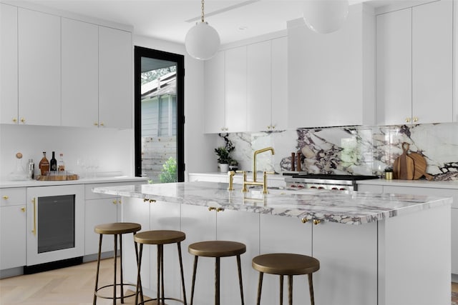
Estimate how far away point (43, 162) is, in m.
4.867
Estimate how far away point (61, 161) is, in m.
5.125
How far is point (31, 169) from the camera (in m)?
4.809
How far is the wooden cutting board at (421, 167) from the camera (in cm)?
480.1
